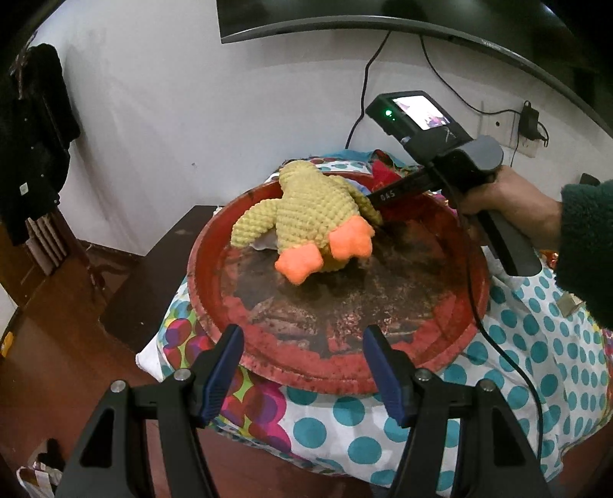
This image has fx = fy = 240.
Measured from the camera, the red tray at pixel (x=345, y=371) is 180 mm away.
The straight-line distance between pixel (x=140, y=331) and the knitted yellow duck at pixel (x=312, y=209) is 427 mm.
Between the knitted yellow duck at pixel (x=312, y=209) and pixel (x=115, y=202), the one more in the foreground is the knitted yellow duck at pixel (x=312, y=209).
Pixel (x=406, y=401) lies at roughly 63 mm from the camera.
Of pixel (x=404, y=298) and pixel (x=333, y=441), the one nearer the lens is pixel (x=333, y=441).
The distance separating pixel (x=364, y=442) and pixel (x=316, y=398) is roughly 53 mm.
